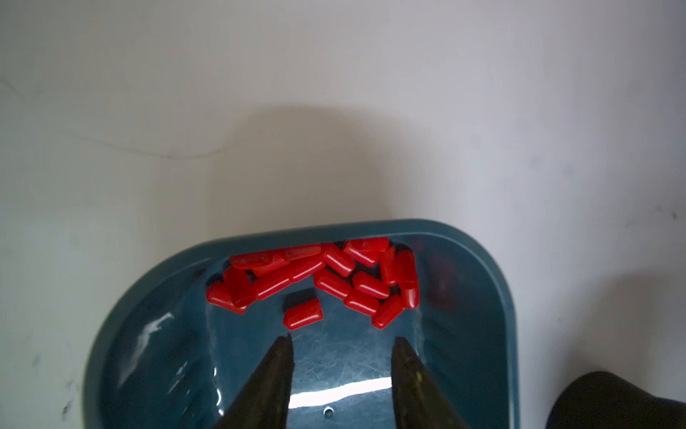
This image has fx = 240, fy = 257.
Let me know the depth of the point at (601, 223). Report lengths in cm.
19.7 cm
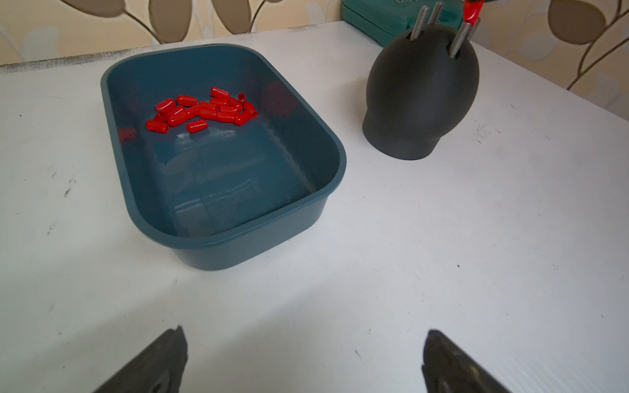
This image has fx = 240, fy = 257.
Let me know the depth of the point at (126, 323). Report lengths in cm.
16.7 cm
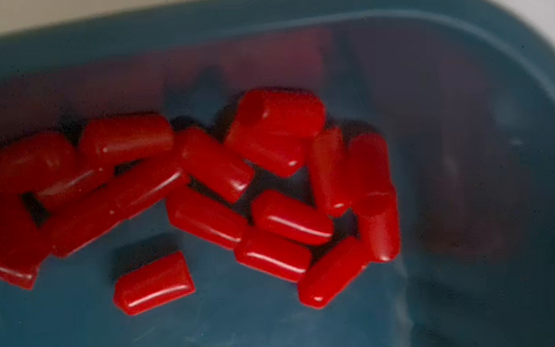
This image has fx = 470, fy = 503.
Let me know the depth of the point at (7, 273). Report lengths in cm.
11.9 cm
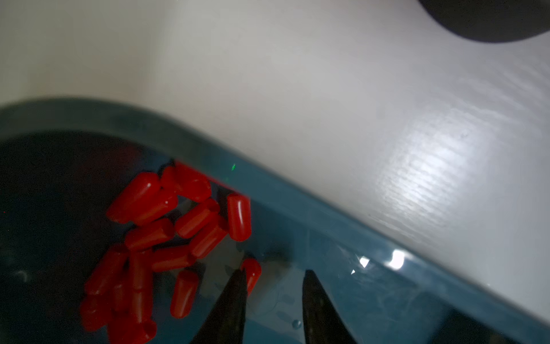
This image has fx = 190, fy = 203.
Let me know the depth of the point at (320, 177). Report lengths in cm.
10.3 cm
